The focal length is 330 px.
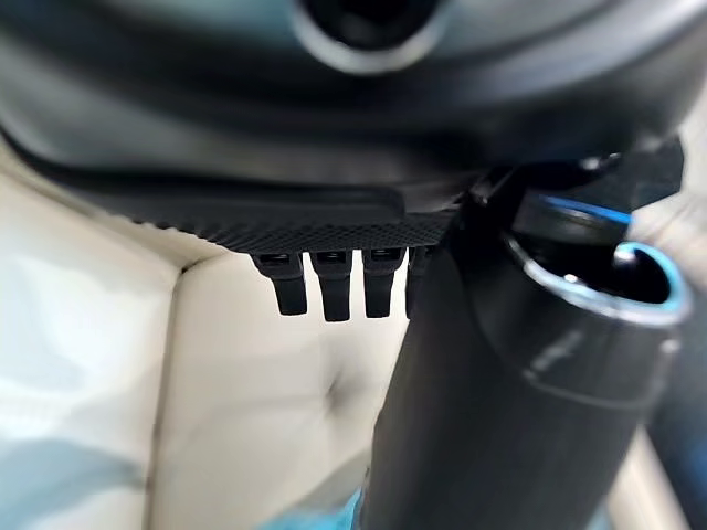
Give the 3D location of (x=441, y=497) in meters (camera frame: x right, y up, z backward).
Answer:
(0.018, -0.054, -0.083)

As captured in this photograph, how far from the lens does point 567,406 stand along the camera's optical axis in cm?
6.3

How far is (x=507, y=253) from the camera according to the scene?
57 mm

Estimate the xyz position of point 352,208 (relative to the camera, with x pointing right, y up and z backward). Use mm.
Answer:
(-3, 14, -67)

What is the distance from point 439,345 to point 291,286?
0.284 ft

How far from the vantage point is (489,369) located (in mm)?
67

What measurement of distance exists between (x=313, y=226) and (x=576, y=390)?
0.212ft

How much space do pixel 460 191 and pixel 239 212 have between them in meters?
0.044

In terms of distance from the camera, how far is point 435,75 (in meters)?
0.048

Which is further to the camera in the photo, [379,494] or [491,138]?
[379,494]

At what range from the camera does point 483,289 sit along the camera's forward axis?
0.062 metres

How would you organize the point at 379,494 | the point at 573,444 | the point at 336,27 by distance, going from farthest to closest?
the point at 379,494 → the point at 573,444 → the point at 336,27

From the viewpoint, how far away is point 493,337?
64 mm

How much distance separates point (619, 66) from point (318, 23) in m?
0.042

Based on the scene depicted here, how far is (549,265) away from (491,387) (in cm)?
2.7

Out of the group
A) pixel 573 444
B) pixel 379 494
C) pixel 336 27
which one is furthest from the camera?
pixel 379 494

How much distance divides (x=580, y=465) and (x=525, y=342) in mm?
31

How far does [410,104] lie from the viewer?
0.050 meters

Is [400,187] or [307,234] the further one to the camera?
[307,234]

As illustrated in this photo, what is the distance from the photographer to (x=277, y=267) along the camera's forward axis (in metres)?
0.141

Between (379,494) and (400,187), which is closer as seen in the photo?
(400,187)

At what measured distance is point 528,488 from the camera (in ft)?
0.237

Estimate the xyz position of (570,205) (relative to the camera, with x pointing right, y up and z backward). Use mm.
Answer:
(34, 12, -57)
